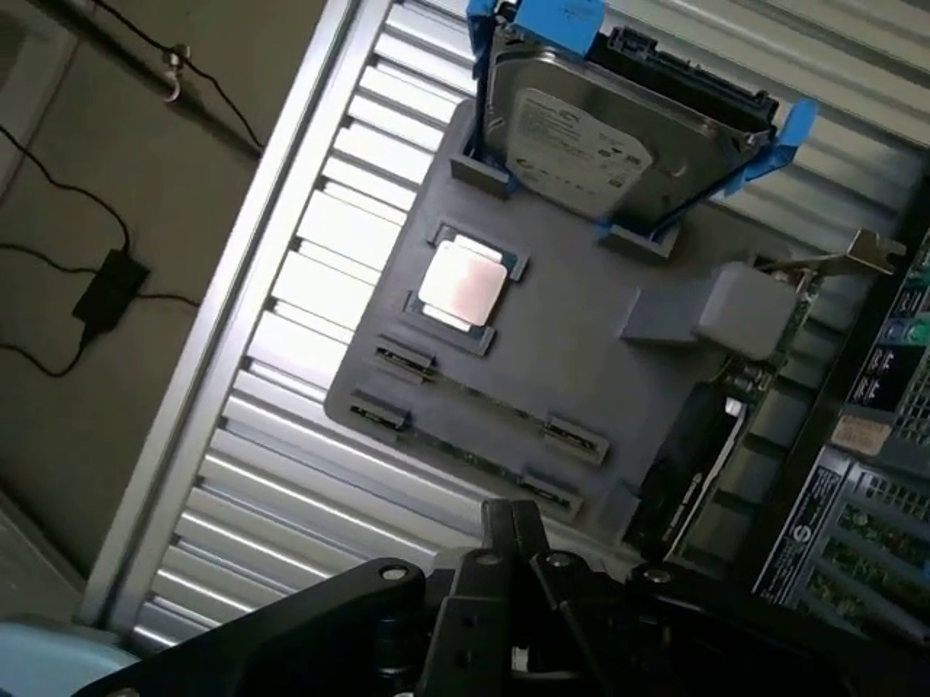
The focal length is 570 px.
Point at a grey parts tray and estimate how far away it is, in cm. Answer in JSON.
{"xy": [528, 402], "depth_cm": 33.9}
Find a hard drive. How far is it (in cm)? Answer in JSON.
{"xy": [628, 134], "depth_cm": 21.4}
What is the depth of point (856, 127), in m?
0.339
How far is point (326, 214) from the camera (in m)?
0.346
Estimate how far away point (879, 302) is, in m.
0.323
